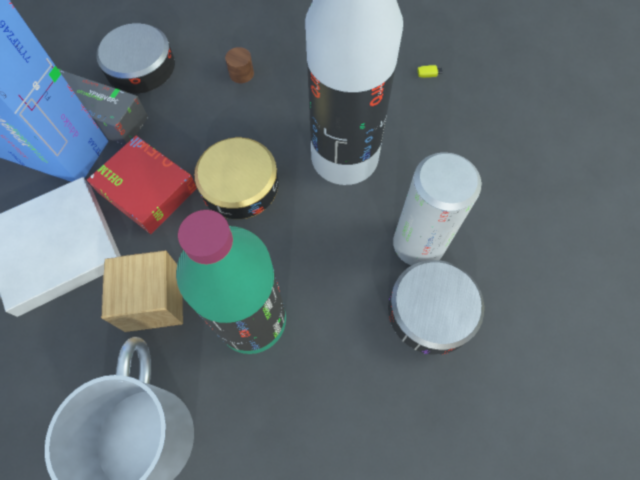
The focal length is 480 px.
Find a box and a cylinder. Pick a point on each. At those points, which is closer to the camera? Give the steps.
Box: pixel (143, 184), depth ≈ 50.1 cm
Cylinder: pixel (239, 65), depth ≈ 56.3 cm
Depths: 50.1 < 56.3
Closer to the camera: box
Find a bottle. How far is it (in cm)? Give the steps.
Location: (230, 282)
Opposite edges: (197, 311), (265, 248)
Span in pixels = sqrt((265 - 197)^2 + (311 - 248)^2) = 93 px
True span ≈ 6.3 cm
Distance = focal length * true span / span in pixels = 480 * 6.3 / 93 = 32.5 cm
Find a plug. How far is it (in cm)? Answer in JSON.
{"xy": [429, 71], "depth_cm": 58.3}
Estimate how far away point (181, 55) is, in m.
0.608
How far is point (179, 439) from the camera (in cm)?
38.7
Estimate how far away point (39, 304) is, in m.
0.476
